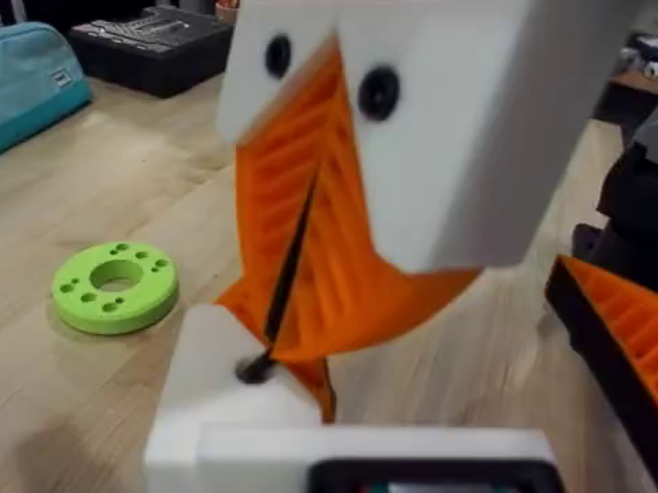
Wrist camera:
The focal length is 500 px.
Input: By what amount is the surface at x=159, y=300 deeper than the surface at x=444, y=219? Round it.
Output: 27 cm
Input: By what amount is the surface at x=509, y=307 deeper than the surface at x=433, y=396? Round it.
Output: 9 cm
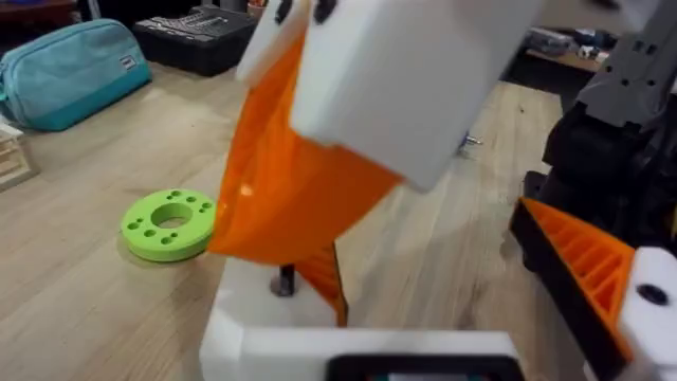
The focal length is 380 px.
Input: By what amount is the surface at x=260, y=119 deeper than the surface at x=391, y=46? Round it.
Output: 7 cm
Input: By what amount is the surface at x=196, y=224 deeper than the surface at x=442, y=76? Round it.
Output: 28 cm
